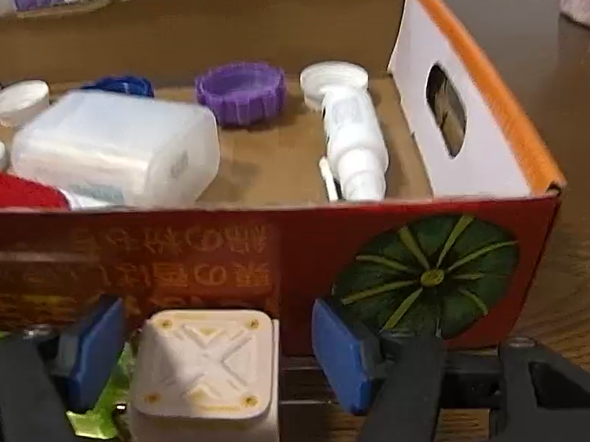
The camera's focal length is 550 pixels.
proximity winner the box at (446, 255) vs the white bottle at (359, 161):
The box.
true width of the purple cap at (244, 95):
5.1 cm.
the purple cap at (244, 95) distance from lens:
31.0 cm.
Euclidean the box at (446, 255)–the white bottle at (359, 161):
9.4 cm.
